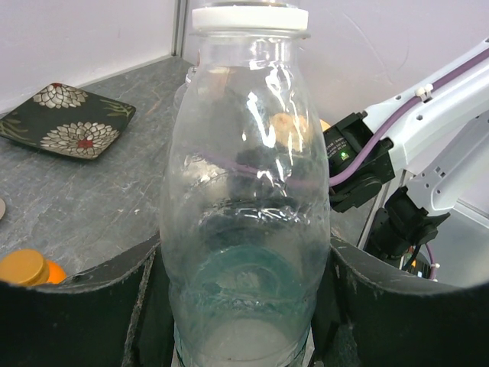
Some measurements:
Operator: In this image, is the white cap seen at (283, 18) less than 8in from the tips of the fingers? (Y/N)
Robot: Y
